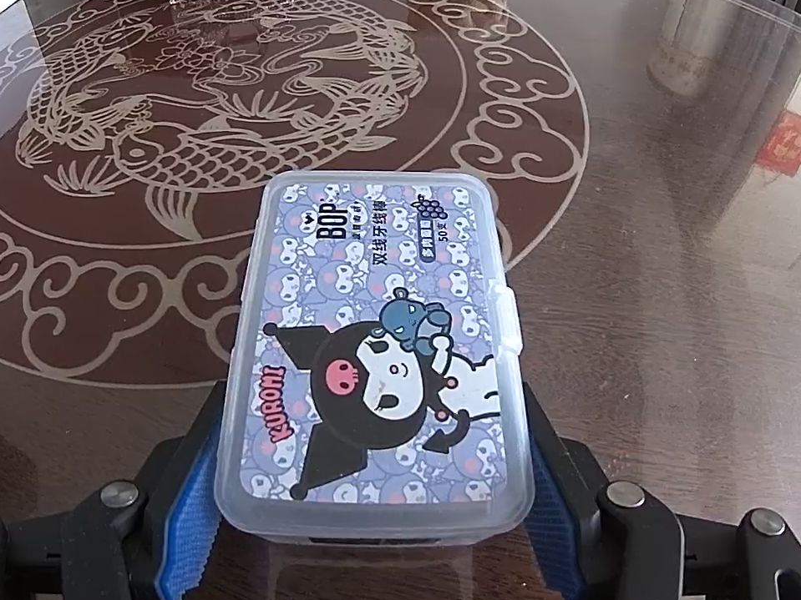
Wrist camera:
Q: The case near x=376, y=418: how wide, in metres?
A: 0.057
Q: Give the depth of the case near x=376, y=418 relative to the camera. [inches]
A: 3.6
